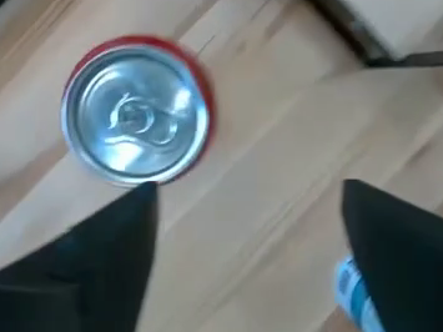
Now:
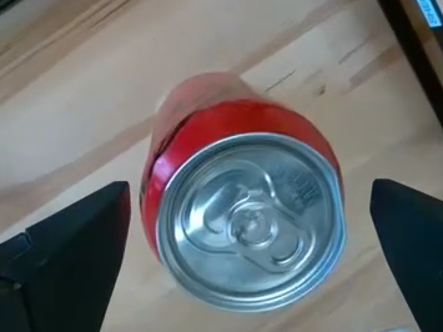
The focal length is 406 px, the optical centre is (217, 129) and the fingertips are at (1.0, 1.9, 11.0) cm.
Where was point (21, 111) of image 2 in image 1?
[0, 114]
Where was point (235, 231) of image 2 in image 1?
[122, 124]
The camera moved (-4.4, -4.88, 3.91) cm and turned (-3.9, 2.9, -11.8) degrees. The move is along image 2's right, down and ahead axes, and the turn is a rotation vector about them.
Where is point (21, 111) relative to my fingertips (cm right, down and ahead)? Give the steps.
In image 1: (0, 114)
Lens distortion: small
Corrected for the turn = (0, 114) rotated by (3.9, -2.9, 11.8) degrees = (-18, 38)
Disparity in y = 38 − 111 = -73 px
Pixels from centre = 38 − 129 = -91 px
Depth = (focal length × move down − pixels from centre × move ahead) / disparity = (406 × (-4.88) − (-91) × 3.91) / (-73) = (-1981.28 − (-355.81)) / (-73) = -1625.47 / (-73) = 22.3 cm
Right of the camera = (x − centre x) × depth / focal length = (21 − 217) × 22.3 / 406 = -10.8 cm
Down from the camera = (y − centre y) × depth / focal length = (111 − 129) × 22.3 / 406 = -1.0 cm
From the fingertips = (right, down, depth) − fingertips = (-10.8, -1.0, 22.3) − (1.0, 1.9, 11.0) = (-11.8, -2.9, 11.3) cm
Is that point where the fingertips would close? no
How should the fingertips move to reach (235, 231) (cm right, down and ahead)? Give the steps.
In image 1: (122, 124)
Lens distortion: small
Corrected for the turn = (122, 124) rotated by (3.9, -2.9, 11.8) degrees = (106, 74)
Disparity in y = 74 − 231 = -157 px
Pixels from centre = 74 − 129 = -55 px
Depth = (focal length × move down − pixels from centre × move ahead) / disparity = (406 × (-4.88) − (-55) × 3.91) / (-157) = (-1981.28 − (-215.05)) / (-157) = -1766.23 / (-157) = 11.2 cm
Right of the camera = (x − centre x) × depth / focal length = (235 − 217) × 11.2 / 406 = 0.5 cm
Down from the camera = (y − centre y) × depth / focal length = (231 − 129) × 11.2 / 406 = 2.8 cm
From the fingertips = (right, down, depth) − fingertips = (0.5, 2.8, 11.2) − (1.0, 1.9, 11.0) = (-0.5, 0.9, 0.2) cm
Is that point where the fingertips would close? yes
